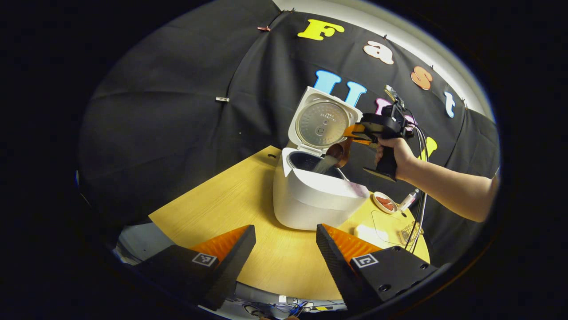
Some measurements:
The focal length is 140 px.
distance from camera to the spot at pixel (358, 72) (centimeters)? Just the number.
61.1
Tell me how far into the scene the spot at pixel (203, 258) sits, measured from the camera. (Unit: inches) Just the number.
2.5
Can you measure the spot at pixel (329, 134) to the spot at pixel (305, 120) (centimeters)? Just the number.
11.0
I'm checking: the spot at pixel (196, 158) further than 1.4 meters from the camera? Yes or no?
no
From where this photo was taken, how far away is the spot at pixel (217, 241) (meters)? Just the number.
0.103
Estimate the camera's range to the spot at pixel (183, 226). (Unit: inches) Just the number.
9.2
